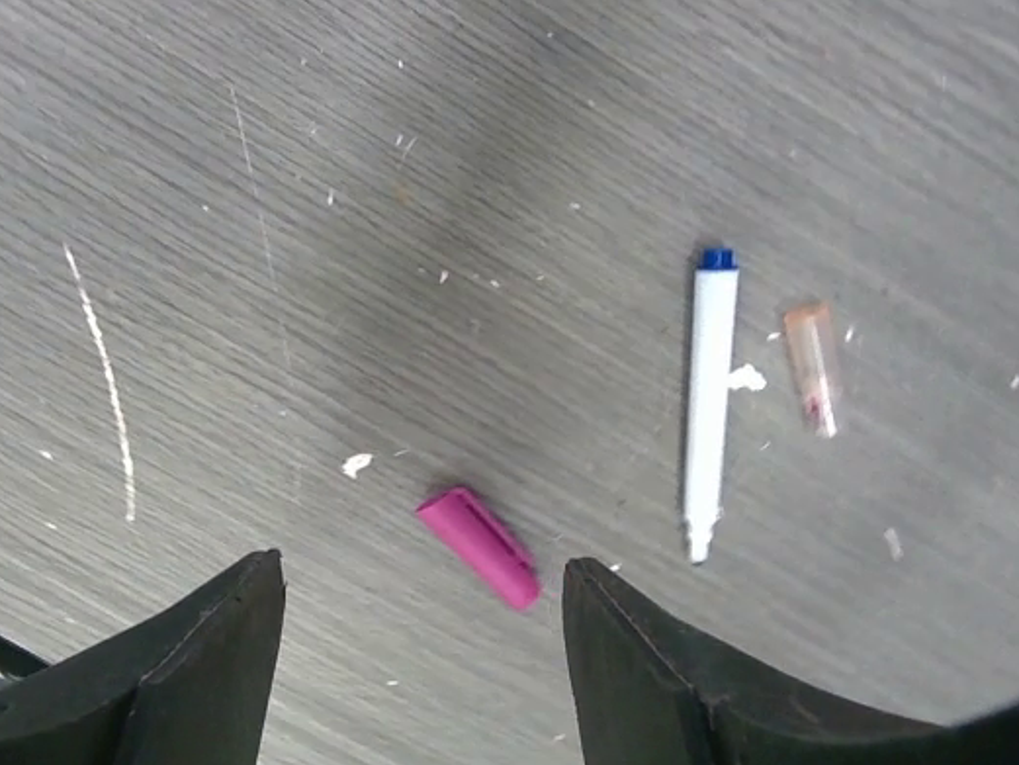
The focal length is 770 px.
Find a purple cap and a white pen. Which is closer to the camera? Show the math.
Purple cap: at (456, 517), depth ≈ 21.4 cm
White pen: at (718, 267), depth ≈ 18.6 cm
Depths: 18.6 < 21.4
Closer: white pen
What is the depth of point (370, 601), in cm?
23.3
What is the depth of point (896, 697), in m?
0.23
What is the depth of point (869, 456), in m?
0.20
